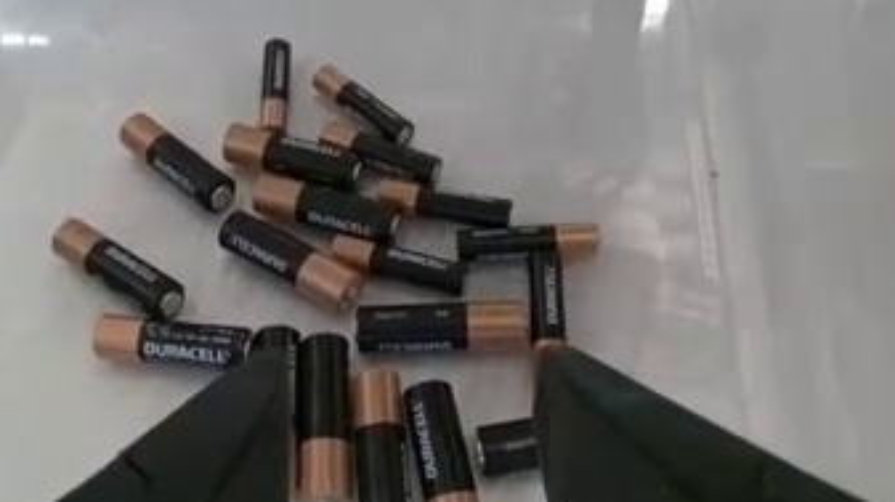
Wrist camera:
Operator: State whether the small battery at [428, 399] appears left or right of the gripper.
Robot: Confirmed: right.
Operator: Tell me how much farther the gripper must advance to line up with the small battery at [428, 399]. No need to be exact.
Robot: The small battery at [428, 399]: 4 in.
